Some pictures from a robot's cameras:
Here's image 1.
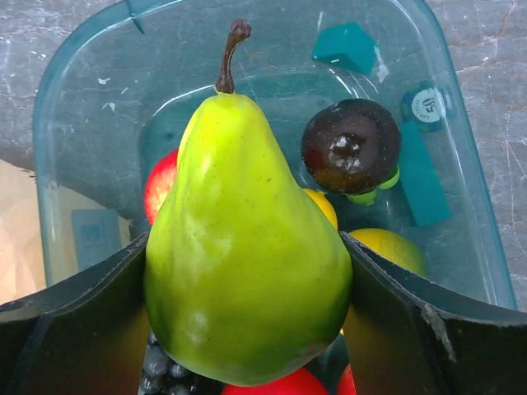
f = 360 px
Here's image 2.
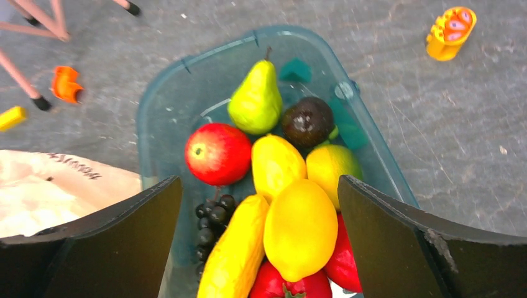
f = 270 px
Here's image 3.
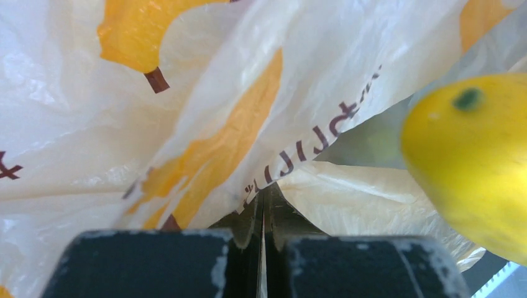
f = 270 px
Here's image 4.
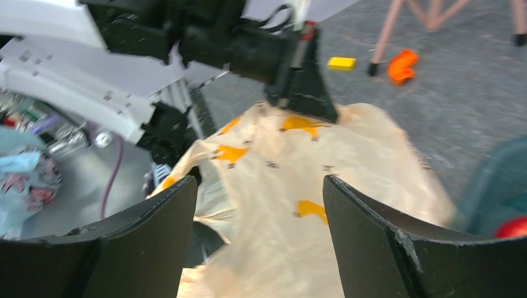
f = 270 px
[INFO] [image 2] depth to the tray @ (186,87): 36.5 centimeters
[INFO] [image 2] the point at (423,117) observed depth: 34.3 centimeters
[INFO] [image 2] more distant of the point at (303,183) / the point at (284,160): the point at (284,160)
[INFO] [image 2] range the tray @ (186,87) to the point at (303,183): 21.7 centimeters
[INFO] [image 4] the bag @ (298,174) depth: 26.9 centimeters
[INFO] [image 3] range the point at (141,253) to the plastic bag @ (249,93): 12.3 centimeters
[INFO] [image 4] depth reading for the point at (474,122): 41.9 centimeters
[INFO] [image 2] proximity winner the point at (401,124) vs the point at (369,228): the point at (369,228)
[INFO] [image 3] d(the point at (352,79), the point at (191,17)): 9.7 centimeters
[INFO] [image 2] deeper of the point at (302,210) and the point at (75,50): the point at (75,50)
